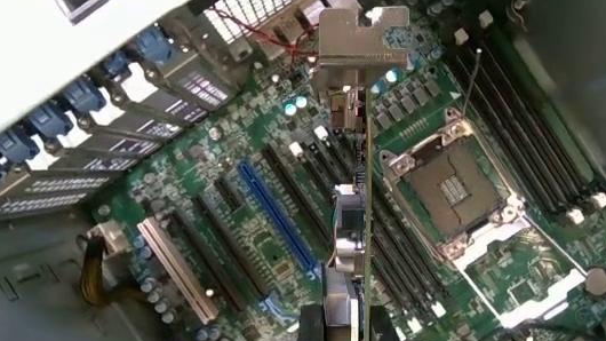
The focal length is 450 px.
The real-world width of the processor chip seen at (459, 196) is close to 0.046 meters.
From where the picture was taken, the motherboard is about 0.317 meters away.
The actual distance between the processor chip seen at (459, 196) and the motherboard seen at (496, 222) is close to 0.032 meters.
